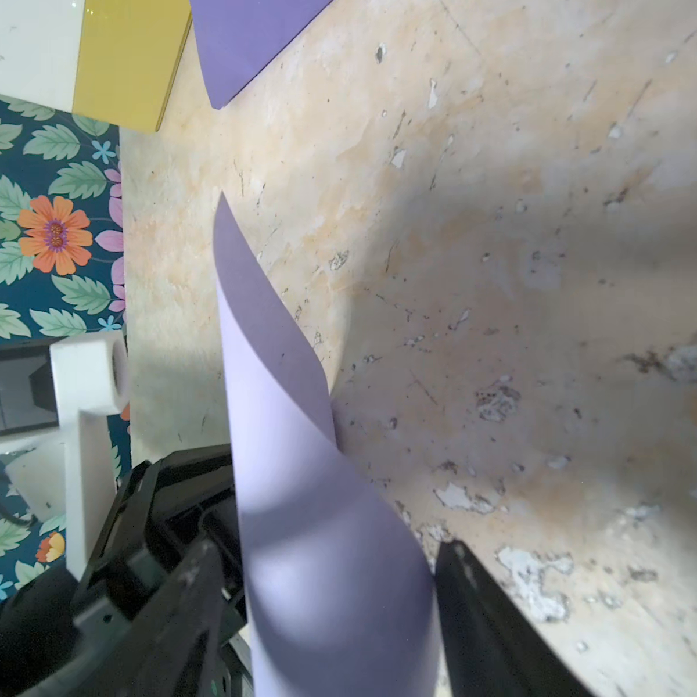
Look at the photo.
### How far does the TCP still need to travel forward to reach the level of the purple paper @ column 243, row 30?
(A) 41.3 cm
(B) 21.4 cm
(B)

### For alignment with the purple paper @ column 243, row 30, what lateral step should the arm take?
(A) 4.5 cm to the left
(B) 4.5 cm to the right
(A)

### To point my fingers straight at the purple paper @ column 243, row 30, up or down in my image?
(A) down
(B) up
(B)

